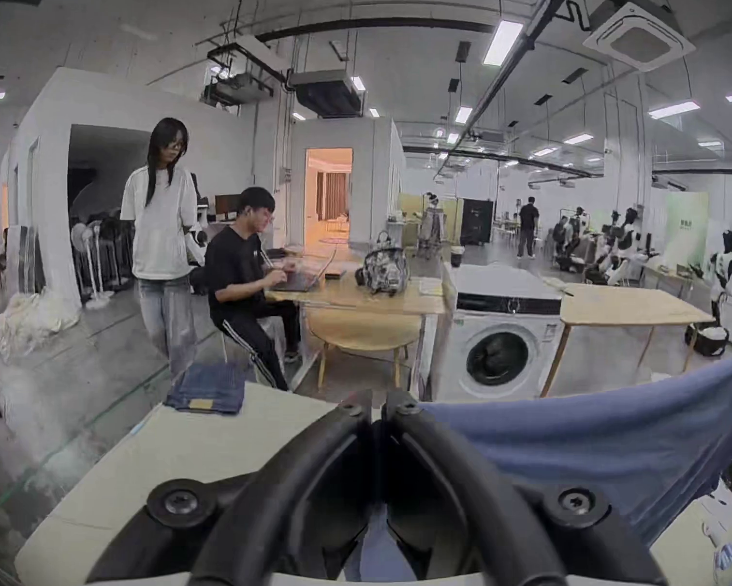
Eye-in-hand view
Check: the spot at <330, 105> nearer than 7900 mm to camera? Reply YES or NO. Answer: YES
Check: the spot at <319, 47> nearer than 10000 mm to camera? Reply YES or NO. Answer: YES
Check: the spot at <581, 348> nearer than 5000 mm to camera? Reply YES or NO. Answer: YES
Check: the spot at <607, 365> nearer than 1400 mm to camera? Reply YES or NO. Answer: NO
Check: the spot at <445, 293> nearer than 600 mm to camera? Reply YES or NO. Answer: NO
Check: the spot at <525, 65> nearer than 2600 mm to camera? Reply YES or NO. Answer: NO
